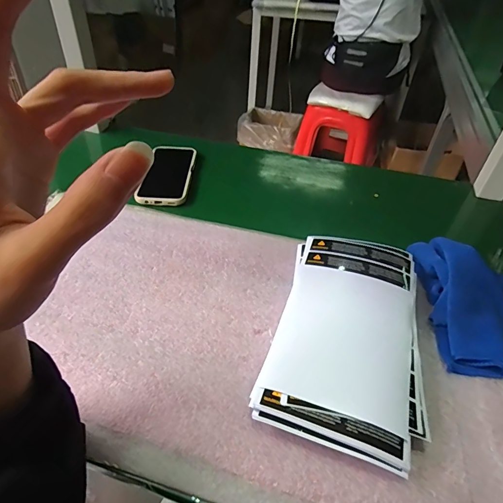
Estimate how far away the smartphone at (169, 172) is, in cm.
67.1
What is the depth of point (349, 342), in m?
0.387
